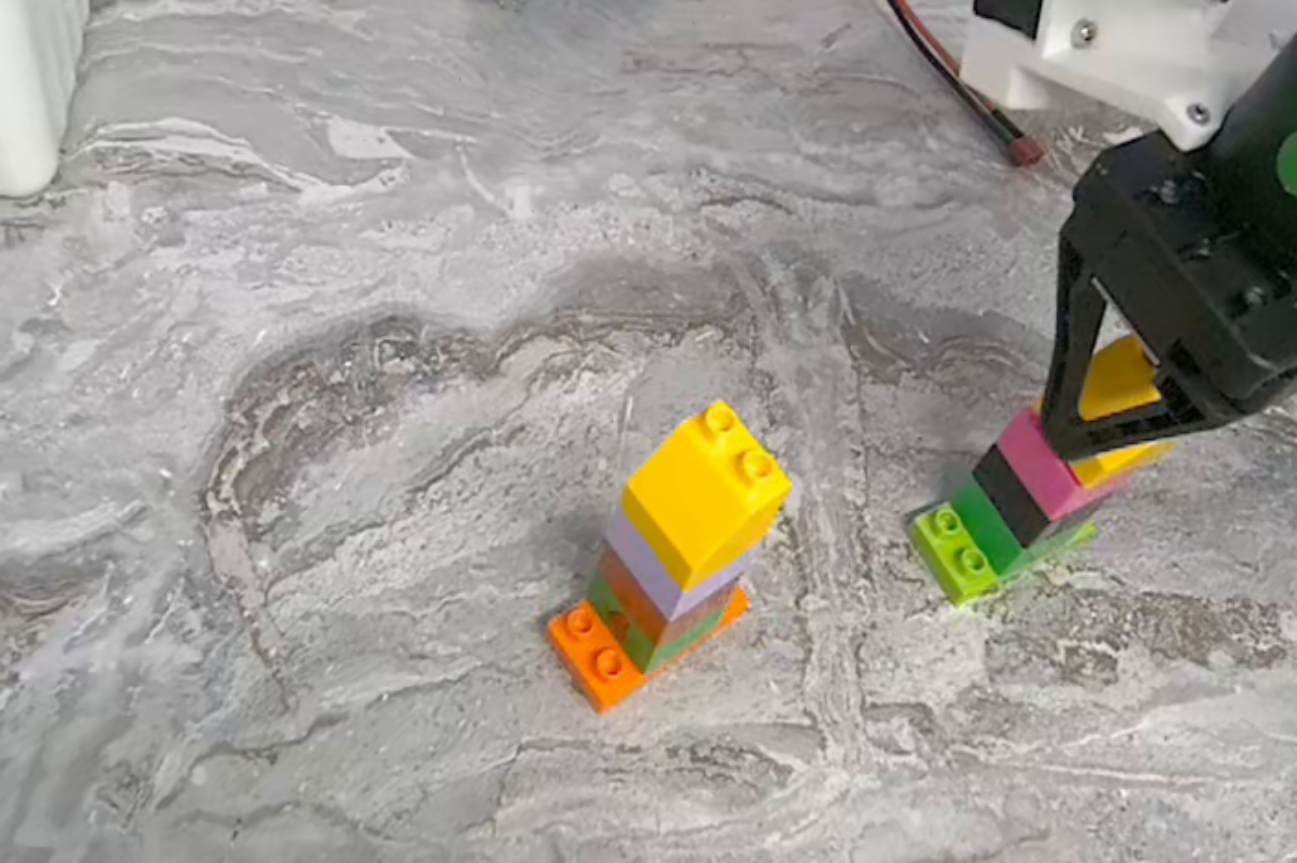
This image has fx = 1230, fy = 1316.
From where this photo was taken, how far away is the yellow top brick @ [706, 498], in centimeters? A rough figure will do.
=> 34 cm
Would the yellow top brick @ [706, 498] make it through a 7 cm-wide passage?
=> yes
